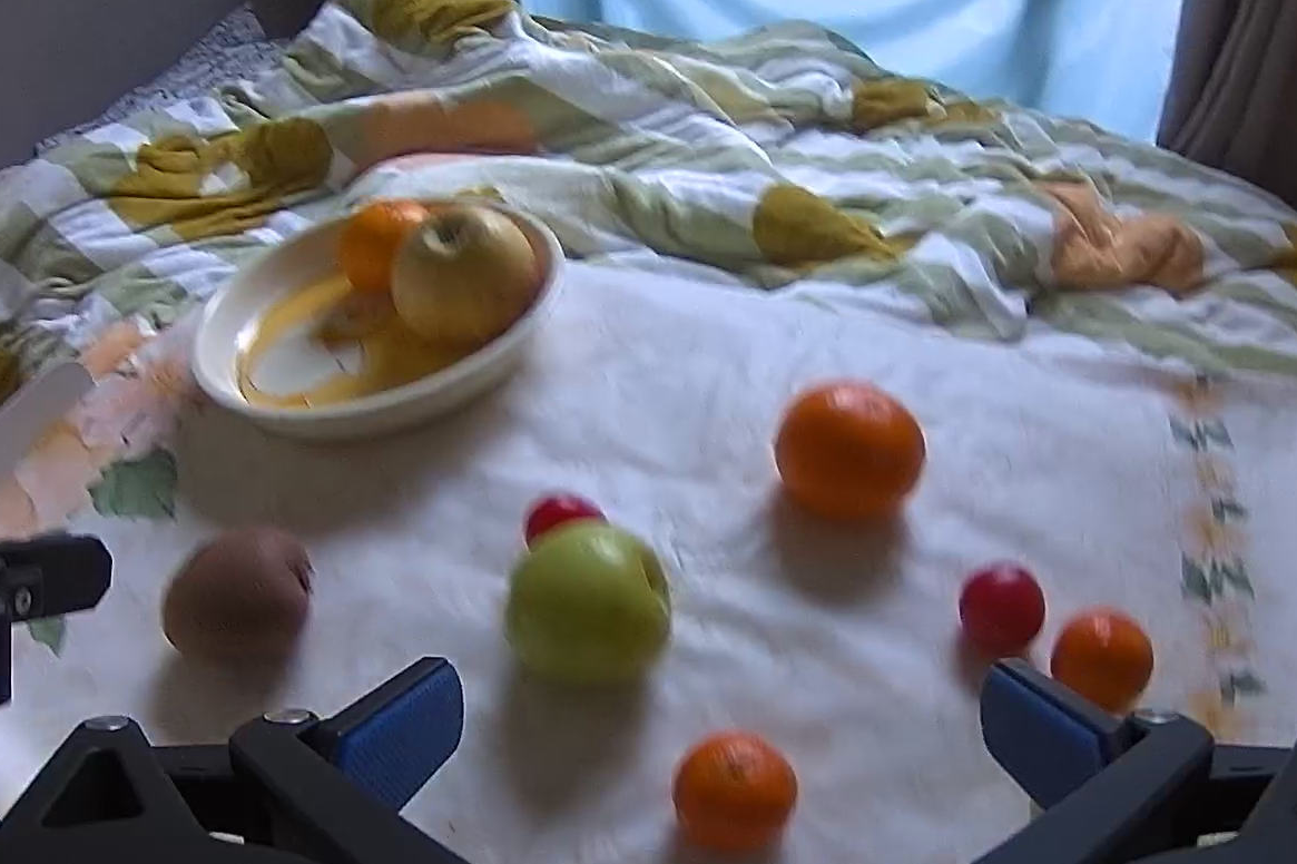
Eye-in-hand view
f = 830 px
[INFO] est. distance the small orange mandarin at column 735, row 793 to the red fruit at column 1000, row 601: 4.5 in
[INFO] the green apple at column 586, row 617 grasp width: 2.0 in
